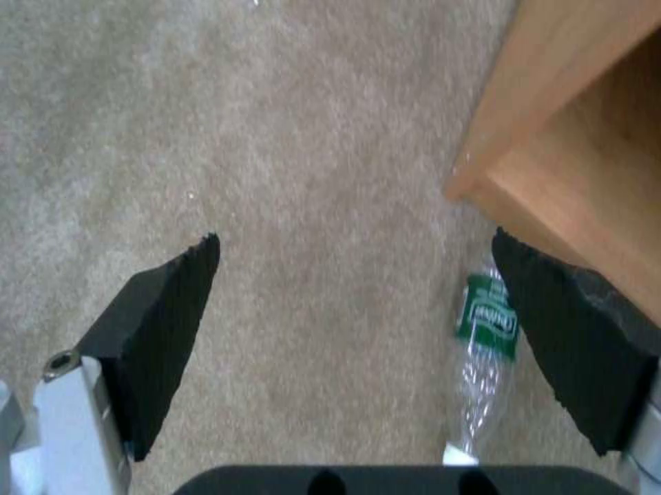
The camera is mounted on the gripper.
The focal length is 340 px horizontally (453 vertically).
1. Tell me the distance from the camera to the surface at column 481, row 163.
~337 mm
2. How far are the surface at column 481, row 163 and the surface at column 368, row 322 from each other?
~172 mm
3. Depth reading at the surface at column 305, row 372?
~362 mm
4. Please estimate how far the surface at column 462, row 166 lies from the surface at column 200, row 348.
~322 mm
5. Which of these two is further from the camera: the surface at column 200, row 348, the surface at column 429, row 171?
the surface at column 429, row 171
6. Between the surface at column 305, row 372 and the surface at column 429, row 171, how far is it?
~234 mm
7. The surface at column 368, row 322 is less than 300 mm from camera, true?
nope
